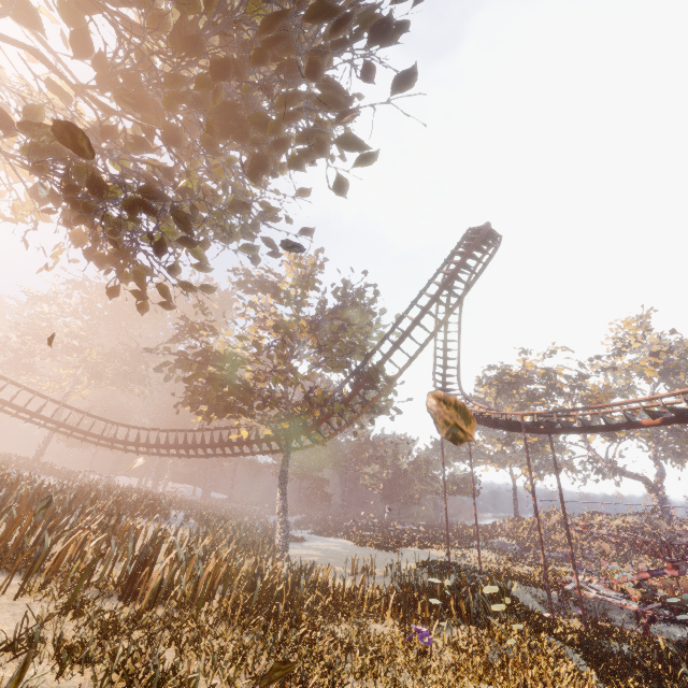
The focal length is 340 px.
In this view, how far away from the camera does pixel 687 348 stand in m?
51.1

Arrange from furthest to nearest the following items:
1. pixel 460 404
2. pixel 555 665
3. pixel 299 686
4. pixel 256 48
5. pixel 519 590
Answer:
pixel 519 590 > pixel 555 665 > pixel 299 686 > pixel 256 48 > pixel 460 404

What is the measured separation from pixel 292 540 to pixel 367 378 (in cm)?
2046

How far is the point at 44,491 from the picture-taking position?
14086mm

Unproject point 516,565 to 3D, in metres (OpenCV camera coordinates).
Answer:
(14.87, 19.14, 29.66)

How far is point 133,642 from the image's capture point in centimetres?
532

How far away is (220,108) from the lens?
4914 mm

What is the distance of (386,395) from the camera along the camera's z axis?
2198 cm

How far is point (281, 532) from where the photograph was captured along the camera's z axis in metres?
20.7

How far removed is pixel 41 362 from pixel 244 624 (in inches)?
3157

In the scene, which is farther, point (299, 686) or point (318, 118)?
point (318, 118)

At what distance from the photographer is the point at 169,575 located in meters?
7.41

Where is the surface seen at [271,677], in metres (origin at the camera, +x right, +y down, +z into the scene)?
(-0.55, 2.53, 2.61)

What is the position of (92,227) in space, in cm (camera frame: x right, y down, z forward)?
(-492, -229, 675)

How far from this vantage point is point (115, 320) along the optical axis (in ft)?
148

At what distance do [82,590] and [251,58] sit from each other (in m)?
9.99

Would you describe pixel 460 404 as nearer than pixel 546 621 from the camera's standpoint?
Yes

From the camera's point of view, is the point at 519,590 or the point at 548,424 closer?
the point at 548,424

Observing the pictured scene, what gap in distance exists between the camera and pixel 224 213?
19.5 ft

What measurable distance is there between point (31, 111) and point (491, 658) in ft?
48.7

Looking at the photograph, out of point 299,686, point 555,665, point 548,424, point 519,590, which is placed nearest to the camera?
point 299,686

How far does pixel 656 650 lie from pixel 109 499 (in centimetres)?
2384

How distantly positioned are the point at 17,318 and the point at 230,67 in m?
82.7
